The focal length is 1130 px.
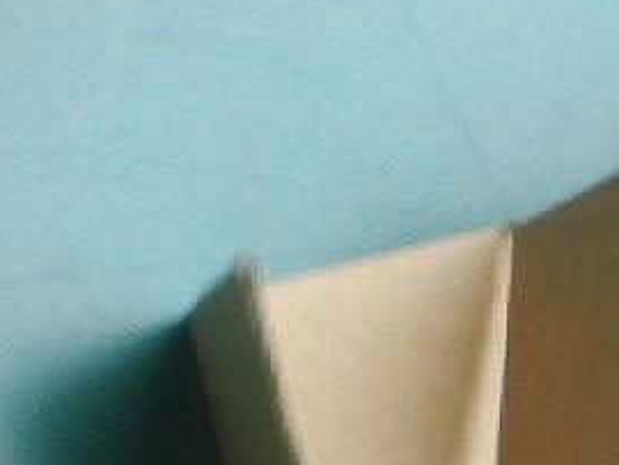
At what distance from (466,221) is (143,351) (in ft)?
0.354

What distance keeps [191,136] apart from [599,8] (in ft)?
0.504

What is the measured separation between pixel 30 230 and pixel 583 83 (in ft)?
0.609

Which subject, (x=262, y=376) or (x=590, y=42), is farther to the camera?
(x=590, y=42)

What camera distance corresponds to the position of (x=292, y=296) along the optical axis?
28.3cm

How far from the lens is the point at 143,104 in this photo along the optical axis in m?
0.289

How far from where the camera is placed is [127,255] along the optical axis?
277mm

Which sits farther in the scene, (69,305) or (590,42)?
(590,42)

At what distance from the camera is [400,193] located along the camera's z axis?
12.66 inches

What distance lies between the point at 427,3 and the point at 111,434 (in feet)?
0.528

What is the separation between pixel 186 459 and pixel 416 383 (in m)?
0.064

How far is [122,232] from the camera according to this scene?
0.913ft

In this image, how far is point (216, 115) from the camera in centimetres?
29.9

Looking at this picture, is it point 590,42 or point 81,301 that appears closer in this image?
point 81,301

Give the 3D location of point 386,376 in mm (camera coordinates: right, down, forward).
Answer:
(20, 37, 291)

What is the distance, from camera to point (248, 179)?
0.300 meters

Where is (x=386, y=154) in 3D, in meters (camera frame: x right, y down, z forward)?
(0.021, -0.022, 0.323)

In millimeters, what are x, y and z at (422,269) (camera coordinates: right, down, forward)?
(30, 10, 305)

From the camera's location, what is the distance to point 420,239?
32.1cm

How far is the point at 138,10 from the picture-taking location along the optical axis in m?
0.295

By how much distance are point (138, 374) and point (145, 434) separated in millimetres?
15
